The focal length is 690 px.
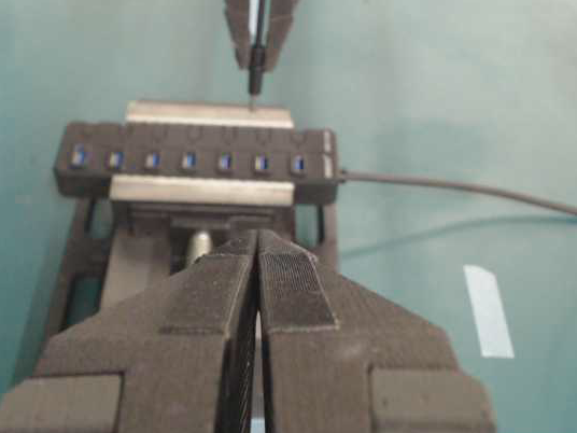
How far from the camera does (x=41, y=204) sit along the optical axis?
0.41 m

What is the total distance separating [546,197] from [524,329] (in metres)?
0.10

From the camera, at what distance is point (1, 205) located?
40.4 cm

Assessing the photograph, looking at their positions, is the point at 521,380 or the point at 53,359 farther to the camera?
the point at 521,380

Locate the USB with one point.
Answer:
(255, 70)

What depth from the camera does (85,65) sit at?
49.0cm

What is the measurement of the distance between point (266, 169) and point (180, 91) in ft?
0.54

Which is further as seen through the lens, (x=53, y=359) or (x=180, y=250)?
(x=180, y=250)

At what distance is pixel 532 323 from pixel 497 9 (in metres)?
0.30

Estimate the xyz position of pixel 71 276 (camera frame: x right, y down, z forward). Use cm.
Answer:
(-11.5, 3.2, 36.1)

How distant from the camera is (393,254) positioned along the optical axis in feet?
1.31

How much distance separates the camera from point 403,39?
53.6 centimetres

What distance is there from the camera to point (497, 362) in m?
0.36

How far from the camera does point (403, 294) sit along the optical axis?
382 mm

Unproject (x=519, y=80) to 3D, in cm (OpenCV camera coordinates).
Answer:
(17.2, -10.1, 51.1)

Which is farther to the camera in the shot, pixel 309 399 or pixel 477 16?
pixel 477 16

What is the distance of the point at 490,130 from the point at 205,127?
0.21m

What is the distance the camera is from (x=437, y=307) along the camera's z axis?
377 mm
